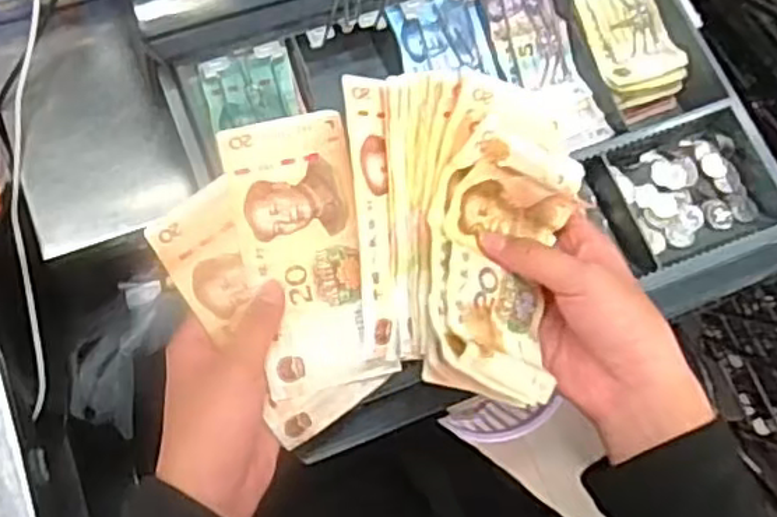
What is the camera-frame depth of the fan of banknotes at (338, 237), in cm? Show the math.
Edges: (146, 229), (563, 226)
Actual span across the line of sight ~ 21.8 cm
Apparent span = sqrt((563 - 146)**2 + (229 - 226)**2) = 417 px
Focal length ~ 800 px
Distance from the camera = focal length * actual span / apparent span = 800 * 21.8 / 417 = 41.8 cm
